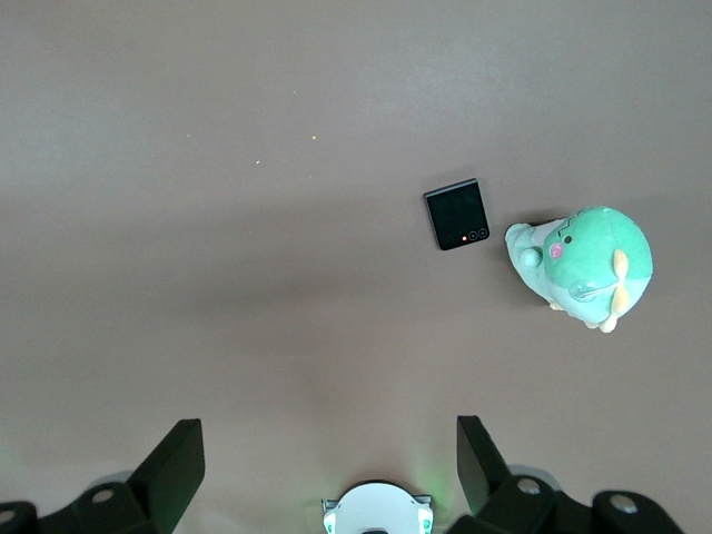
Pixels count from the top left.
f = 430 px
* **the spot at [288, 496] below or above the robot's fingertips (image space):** below
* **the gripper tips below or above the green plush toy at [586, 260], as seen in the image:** below
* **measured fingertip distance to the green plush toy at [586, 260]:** 14 inches
